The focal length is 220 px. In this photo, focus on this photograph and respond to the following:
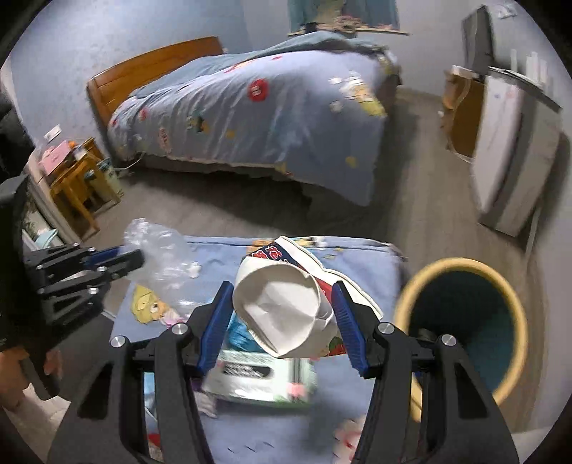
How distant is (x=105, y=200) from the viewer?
126.0cm

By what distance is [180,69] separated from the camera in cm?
132.9

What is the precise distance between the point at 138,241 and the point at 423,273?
1.194ft

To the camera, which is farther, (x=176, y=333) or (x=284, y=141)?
(x=284, y=141)

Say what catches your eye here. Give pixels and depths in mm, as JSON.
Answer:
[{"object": "blue cushion", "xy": [356, 263], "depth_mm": 344}, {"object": "yellow-rimmed bin", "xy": [461, 267], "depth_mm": 270}, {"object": "crushed paper cup", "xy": [281, 314], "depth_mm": 107}]

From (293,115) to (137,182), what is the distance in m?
1.39

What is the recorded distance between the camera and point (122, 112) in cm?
116.4

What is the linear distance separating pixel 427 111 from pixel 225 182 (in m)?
1.94

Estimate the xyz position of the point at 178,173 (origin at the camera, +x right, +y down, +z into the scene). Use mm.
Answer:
(-661, -384, 1240)

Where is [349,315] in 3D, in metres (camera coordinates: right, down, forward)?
(0.029, 0.035, 0.088)

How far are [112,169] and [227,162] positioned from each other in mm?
1220

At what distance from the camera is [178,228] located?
87.2 cm

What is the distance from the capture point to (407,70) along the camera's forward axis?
183.3 centimetres

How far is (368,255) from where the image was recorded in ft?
1.15

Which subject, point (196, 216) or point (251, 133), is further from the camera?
point (196, 216)

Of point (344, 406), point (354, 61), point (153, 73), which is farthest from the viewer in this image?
point (153, 73)

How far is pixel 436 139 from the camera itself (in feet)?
3.61

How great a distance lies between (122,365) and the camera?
5.0cm
